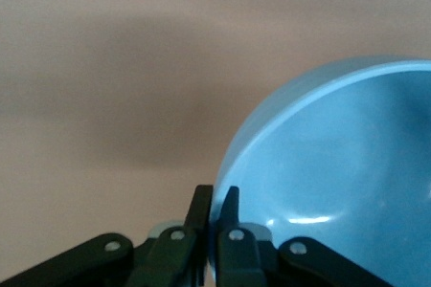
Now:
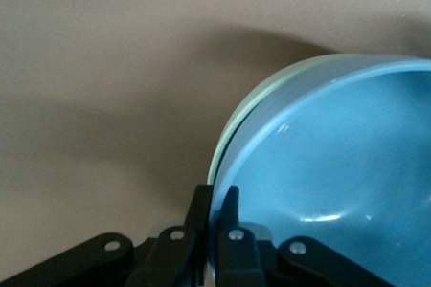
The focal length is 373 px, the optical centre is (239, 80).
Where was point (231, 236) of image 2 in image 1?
on the gripper
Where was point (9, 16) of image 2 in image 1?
hidden
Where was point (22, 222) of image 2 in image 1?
hidden
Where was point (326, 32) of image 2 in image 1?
out of view
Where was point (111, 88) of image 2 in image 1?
hidden
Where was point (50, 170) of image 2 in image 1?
hidden
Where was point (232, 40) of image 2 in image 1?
hidden
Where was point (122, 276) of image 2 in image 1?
on the gripper
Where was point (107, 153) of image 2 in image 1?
hidden
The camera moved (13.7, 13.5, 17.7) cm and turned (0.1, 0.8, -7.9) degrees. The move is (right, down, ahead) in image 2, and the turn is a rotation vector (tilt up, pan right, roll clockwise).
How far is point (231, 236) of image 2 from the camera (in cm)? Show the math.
Same point in image 1: it moves with the camera, so can't triangulate
Depth by eye: about 11.9 cm
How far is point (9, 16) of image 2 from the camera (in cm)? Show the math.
Same point in image 1: hidden, so can't triangulate
Depth by eye: about 19.0 cm
